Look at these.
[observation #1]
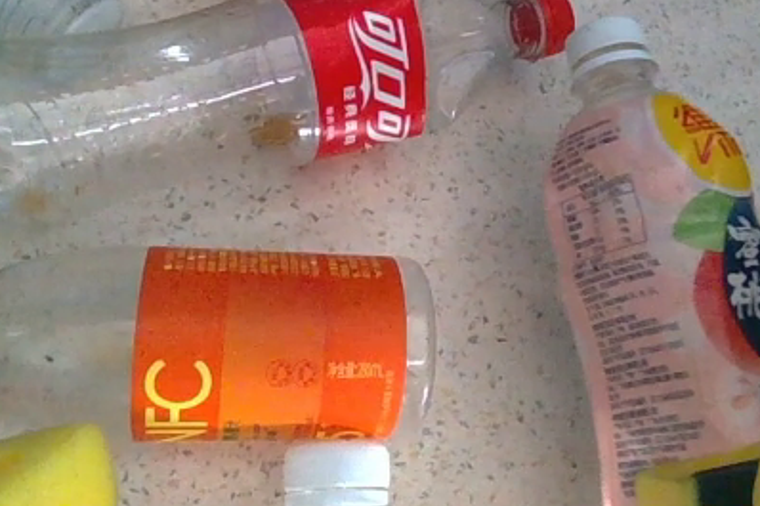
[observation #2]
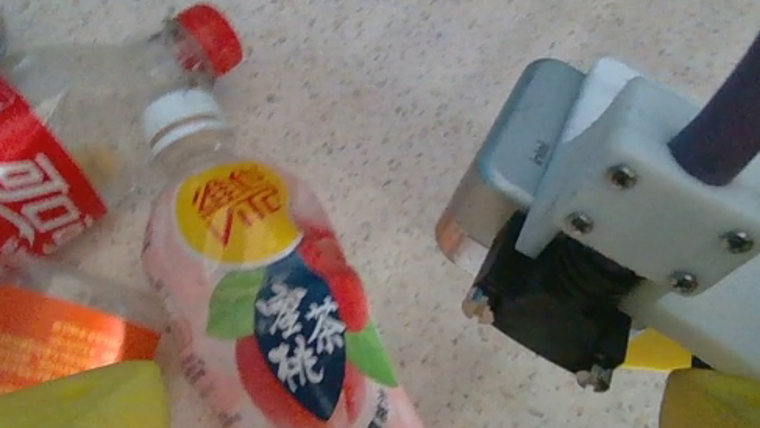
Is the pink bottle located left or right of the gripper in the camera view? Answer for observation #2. left
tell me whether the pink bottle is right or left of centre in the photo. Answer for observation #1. right
